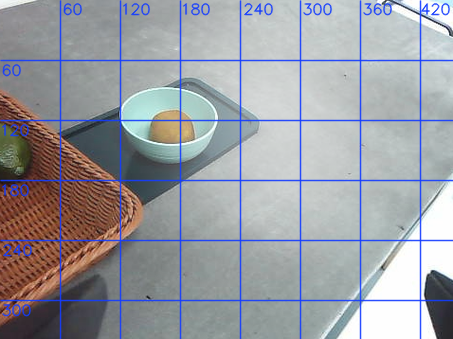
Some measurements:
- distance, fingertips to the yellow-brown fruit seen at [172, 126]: 44.8 cm
